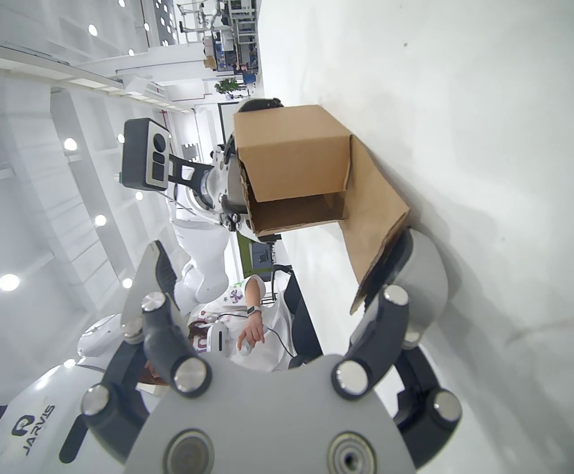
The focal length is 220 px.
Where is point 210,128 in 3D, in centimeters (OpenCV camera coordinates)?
(-209.5, -273.2, 607.6)

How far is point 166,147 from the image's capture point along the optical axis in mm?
210

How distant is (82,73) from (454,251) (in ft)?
17.57

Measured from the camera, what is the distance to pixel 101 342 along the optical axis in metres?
0.46

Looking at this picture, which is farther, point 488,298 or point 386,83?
point 386,83

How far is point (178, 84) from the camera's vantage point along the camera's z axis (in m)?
4.97

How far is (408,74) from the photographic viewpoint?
83mm

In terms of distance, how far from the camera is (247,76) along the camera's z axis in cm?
443.7

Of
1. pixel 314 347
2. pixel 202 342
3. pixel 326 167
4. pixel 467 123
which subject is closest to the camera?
pixel 467 123

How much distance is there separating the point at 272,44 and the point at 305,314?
2.461ft

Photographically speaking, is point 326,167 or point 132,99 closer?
point 326,167

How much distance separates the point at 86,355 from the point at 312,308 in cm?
52.3

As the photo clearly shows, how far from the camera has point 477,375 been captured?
0.226 ft

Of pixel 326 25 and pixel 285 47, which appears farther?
pixel 285 47

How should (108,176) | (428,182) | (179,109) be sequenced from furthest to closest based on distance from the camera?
(179,109)
(108,176)
(428,182)

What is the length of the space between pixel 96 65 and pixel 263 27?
18.130ft

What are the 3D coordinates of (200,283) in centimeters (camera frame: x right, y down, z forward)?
(-22.0, 15.8, 55.7)

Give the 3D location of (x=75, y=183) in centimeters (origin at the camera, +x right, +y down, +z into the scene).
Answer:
(-413.6, -78.3, 397.2)

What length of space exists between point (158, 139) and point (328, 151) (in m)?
0.17

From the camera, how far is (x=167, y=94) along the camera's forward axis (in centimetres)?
557.2

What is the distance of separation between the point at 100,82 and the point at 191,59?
1.82 meters

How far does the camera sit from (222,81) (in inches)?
186.74

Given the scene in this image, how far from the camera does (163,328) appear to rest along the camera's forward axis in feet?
0.22
